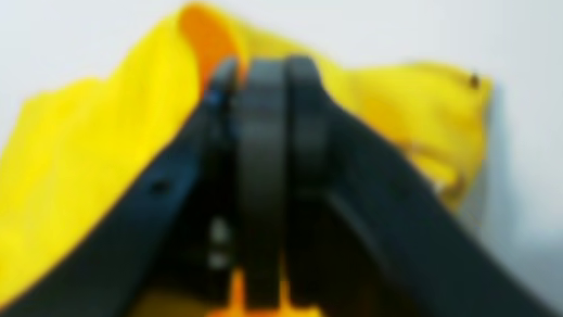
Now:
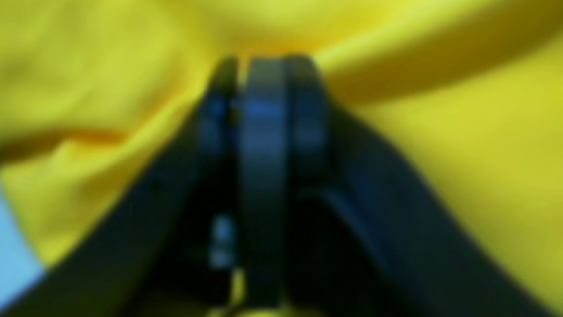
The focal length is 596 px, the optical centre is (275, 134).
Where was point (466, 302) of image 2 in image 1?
on the gripper
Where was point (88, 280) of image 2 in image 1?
on the gripper
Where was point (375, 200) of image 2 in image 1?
on the gripper
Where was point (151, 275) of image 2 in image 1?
on the gripper
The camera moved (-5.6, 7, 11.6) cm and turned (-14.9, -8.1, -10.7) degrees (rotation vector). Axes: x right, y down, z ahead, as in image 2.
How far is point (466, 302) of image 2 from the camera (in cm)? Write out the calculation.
Same point in image 1: it moves with the camera, so can't triangulate
Estimated depth ~ 6.3 cm
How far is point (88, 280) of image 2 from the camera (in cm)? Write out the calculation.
Same point in image 1: it moves with the camera, so can't triangulate
Estimated depth ~ 6.8 cm
